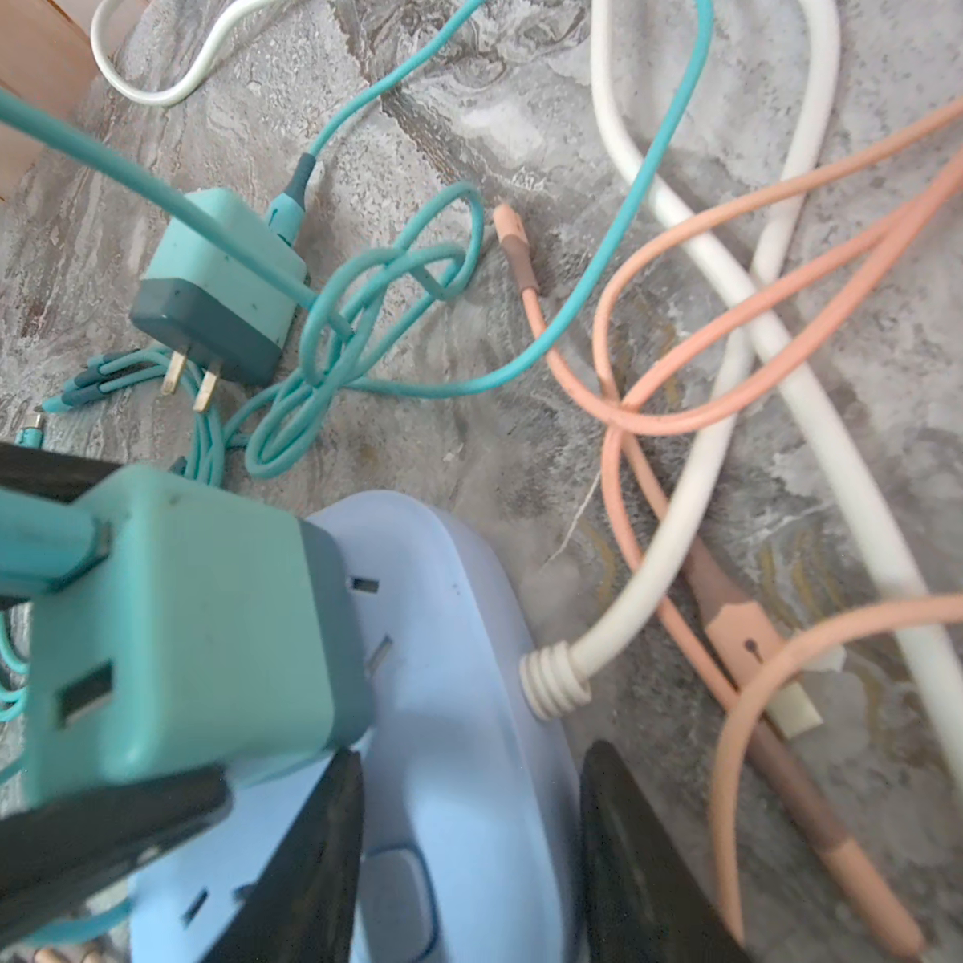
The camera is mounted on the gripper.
Suppose the picture is mirrored left-to-right. Is the pale blue socket @ x=450, y=667 then to the right or left of the teal plug @ x=192, y=624? -> left
If the frame were rotated by two half-turns, where would the pale blue socket @ x=450, y=667 sit relative to the teal plug @ x=192, y=624, right or left? -> right
